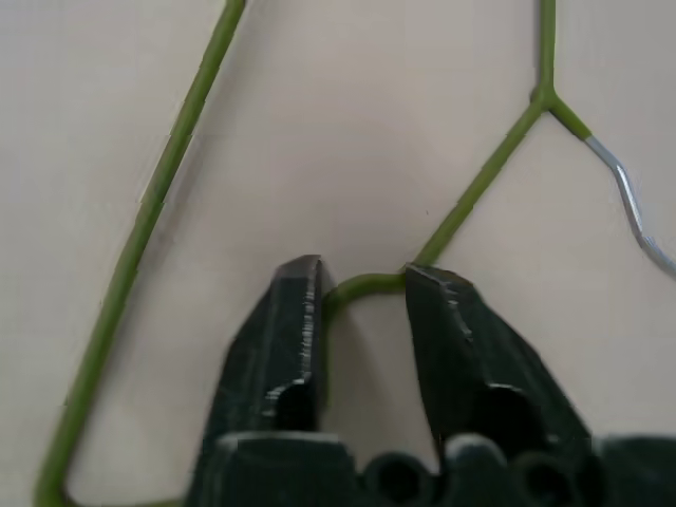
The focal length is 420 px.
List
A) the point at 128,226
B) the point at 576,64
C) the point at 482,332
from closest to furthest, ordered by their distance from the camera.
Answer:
the point at 482,332 < the point at 128,226 < the point at 576,64

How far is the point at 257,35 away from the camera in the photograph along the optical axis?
0.108 meters

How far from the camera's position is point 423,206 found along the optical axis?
11.3cm

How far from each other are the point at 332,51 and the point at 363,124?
2.2 cm

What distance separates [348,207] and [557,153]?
0.225ft

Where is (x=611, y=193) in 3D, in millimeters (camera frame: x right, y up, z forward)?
(86, 18, 129)

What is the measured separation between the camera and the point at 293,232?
10.5cm

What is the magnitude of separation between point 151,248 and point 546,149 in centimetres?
11.4

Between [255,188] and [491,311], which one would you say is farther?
[255,188]

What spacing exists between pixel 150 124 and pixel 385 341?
76 mm

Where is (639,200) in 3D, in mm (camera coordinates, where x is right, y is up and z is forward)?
(97, 17, 131)

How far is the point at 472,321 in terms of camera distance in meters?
0.069

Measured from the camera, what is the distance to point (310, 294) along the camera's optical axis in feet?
0.243

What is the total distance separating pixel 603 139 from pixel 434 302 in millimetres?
97

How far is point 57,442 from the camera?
83 millimetres

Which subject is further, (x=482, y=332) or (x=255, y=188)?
(x=255, y=188)

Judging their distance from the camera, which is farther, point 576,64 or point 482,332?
point 576,64

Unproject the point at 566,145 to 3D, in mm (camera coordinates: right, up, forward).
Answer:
(71, 33, 127)

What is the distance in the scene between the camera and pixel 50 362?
0.087 meters

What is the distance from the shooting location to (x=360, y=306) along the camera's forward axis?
0.341 ft

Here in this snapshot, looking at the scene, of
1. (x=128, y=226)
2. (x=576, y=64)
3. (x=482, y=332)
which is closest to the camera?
(x=482, y=332)

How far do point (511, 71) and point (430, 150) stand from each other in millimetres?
40

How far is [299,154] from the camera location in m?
0.109
